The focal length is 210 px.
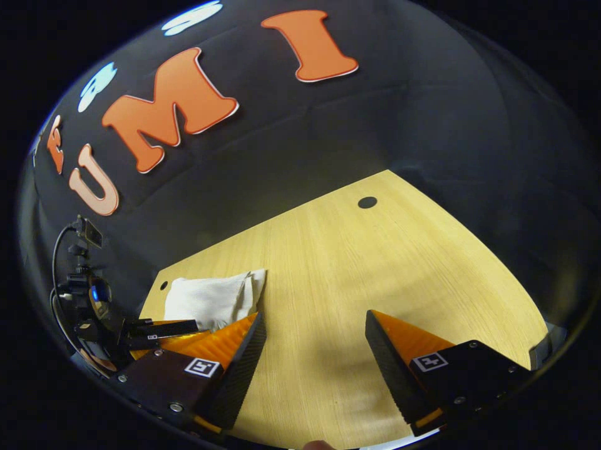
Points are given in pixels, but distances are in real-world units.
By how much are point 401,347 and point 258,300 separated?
0.387 meters

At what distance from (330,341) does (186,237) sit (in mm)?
662

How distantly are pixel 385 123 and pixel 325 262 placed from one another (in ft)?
1.517

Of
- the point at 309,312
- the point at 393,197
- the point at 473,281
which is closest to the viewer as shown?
the point at 473,281

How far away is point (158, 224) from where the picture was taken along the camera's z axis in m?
0.612

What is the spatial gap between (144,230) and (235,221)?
1.314 ft

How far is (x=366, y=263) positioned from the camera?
369 millimetres

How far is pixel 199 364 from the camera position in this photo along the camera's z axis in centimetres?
6.2

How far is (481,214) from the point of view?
472 millimetres

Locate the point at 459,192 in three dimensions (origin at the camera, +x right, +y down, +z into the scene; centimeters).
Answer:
(50.7, -12.4, 48.7)

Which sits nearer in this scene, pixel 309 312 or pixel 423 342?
pixel 423 342

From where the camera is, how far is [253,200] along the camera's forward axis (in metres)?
0.620

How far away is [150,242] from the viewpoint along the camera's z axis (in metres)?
0.671

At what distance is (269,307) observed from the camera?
38.9 cm

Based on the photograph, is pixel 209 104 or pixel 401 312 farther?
pixel 209 104

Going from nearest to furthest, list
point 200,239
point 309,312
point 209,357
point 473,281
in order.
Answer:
point 209,357
point 473,281
point 309,312
point 200,239

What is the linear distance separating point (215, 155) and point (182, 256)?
55.1 centimetres

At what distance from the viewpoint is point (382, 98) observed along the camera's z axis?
407 mm

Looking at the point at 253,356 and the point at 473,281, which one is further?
the point at 473,281

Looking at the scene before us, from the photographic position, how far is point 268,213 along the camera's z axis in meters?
0.668

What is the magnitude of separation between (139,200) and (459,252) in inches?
34.85

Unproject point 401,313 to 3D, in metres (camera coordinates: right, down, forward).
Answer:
(0.157, 0.156, 0.256)

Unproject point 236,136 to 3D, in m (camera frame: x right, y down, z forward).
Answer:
(-0.165, -0.256, 0.448)
